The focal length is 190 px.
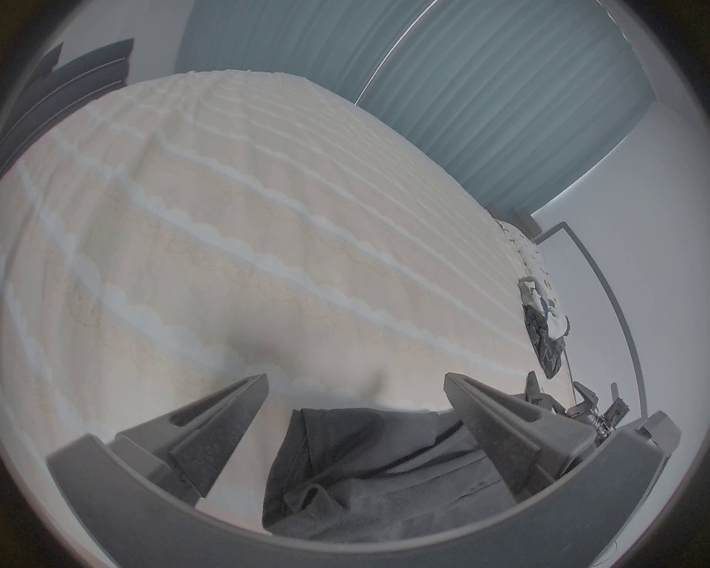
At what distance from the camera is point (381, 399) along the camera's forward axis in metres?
0.138

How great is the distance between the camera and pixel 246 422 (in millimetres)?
68

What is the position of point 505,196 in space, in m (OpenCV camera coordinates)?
(1.327, -0.773, 1.321)

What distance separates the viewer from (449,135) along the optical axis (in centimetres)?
104.6

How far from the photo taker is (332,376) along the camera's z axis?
130 millimetres

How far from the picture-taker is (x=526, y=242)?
39.65 inches

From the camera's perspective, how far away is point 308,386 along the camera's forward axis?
0.117m

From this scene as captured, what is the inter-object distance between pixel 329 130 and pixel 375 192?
0.703ft

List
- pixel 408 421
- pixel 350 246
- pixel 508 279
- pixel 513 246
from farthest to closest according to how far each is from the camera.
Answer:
pixel 513 246 > pixel 508 279 > pixel 350 246 > pixel 408 421

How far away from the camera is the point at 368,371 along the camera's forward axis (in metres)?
0.146

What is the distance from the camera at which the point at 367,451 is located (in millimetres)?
104

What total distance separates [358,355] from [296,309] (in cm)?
6.1

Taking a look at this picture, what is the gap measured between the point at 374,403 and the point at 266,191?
220mm

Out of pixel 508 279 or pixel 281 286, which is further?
pixel 508 279

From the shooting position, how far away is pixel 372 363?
152 millimetres

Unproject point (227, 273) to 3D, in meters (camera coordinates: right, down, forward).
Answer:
(-0.092, -0.008, 0.123)

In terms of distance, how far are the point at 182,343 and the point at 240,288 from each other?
0.053m

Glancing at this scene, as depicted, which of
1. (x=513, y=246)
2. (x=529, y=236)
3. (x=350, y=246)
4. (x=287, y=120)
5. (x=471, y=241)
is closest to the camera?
(x=350, y=246)

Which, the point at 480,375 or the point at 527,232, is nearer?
the point at 480,375

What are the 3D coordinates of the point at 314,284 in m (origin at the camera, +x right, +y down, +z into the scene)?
(-0.033, 0.001, 0.158)

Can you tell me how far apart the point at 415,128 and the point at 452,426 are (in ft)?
5.070

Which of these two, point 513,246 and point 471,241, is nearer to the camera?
point 471,241

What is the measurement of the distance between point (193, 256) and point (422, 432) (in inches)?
8.92
